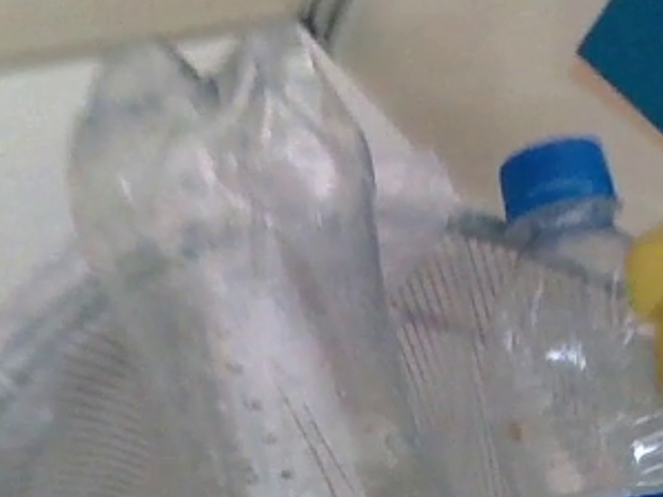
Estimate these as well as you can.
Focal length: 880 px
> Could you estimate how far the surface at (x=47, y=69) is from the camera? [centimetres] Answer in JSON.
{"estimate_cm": 65.7}
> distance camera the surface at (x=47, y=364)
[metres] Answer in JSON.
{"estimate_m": 0.176}
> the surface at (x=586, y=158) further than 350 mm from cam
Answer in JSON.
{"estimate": false}
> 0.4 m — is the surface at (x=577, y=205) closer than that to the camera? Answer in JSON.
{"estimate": true}
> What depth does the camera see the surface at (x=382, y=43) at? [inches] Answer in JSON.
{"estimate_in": 32.5}
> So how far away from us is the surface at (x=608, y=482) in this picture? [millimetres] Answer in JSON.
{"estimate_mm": 198}
